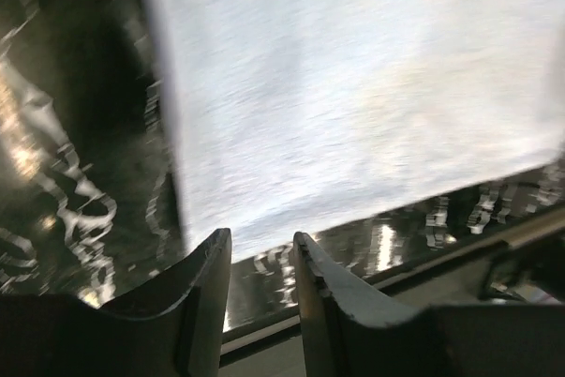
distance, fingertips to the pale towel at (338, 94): 10.6 cm
